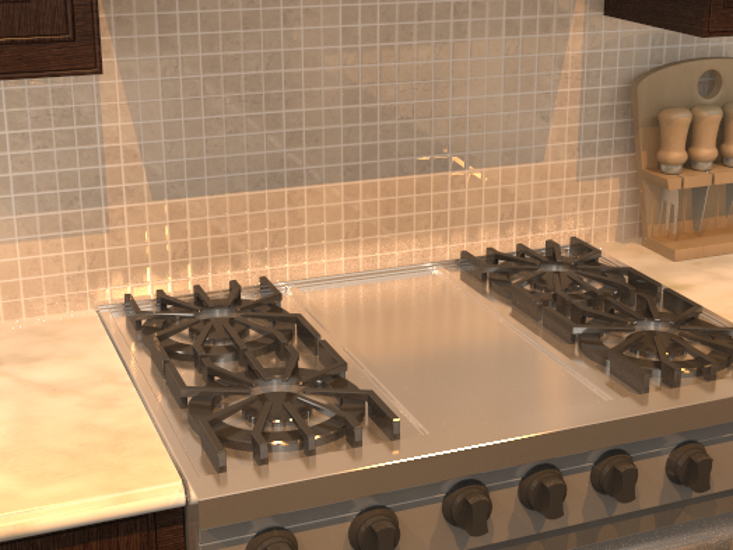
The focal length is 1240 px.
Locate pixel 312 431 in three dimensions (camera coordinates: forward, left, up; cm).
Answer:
(151, 6, -19)

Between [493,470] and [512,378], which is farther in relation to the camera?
[512,378]

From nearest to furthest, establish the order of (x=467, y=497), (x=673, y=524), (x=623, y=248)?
(x=467, y=497), (x=673, y=524), (x=623, y=248)

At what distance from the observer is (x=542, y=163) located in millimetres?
2224

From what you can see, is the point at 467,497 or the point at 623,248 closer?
the point at 467,497

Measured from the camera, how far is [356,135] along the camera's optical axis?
2077mm

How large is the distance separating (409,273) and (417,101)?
300 mm

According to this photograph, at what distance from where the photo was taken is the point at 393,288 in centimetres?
209

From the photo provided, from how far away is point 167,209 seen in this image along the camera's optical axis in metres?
2.00

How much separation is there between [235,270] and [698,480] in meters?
0.84

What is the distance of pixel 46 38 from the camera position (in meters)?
1.56

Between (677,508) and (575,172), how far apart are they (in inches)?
29.3

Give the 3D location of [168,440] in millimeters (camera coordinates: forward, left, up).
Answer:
(1551, 245, -204)

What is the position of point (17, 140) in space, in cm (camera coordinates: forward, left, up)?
(188, 53, 20)

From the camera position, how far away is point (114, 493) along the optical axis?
4.73ft

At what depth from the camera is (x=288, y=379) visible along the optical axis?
1.67 m

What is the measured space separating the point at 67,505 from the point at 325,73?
886 millimetres

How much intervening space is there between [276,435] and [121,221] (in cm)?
59

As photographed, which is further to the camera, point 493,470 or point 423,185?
point 423,185

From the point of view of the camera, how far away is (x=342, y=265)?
214 cm

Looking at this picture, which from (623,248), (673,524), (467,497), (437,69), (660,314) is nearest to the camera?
(467,497)

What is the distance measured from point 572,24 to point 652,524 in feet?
2.98

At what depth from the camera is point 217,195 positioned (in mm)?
2020
